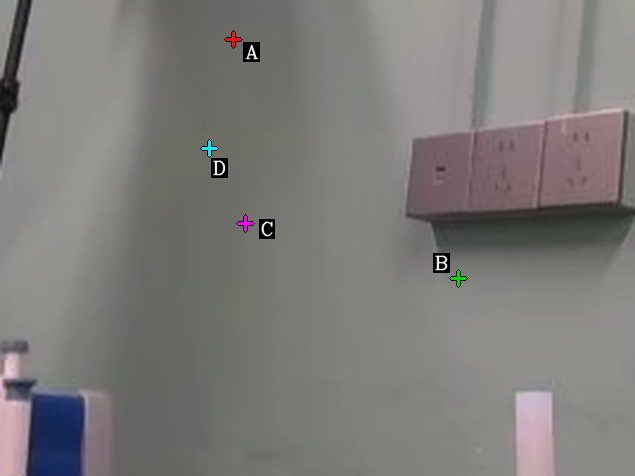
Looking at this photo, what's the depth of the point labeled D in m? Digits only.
1.38
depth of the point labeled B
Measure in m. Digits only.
0.96
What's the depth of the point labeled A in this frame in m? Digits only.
1.39
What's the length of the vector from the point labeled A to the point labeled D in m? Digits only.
0.16
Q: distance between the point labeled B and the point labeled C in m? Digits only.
0.40
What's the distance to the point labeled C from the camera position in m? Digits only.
1.27
